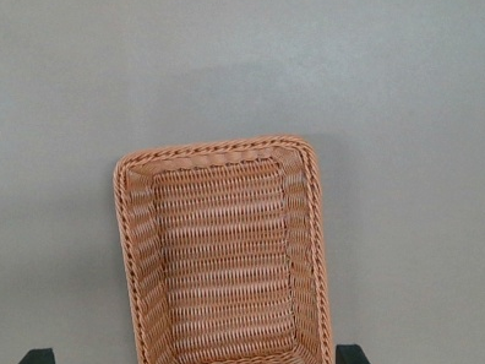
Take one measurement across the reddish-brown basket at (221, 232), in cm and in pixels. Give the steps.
Physical span: about 24.1 cm
Edge pixels: (128, 284), (323, 264)
Span in pixels = sqrt((323 - 128)^2 + (284 - 264)^2) = 196 px
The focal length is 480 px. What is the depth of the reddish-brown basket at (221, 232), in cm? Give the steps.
Distance from the camera = focal length * physical span / span in pixels = 480 * 24.1 / 196 = 59.0 cm
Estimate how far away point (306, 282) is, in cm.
60.2
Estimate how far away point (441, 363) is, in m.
0.66
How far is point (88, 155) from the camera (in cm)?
62.2
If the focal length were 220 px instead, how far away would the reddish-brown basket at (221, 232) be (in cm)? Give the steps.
Distance from the camera = focal length * physical span / span in pixels = 220 * 24.1 / 196 = 27.1 cm
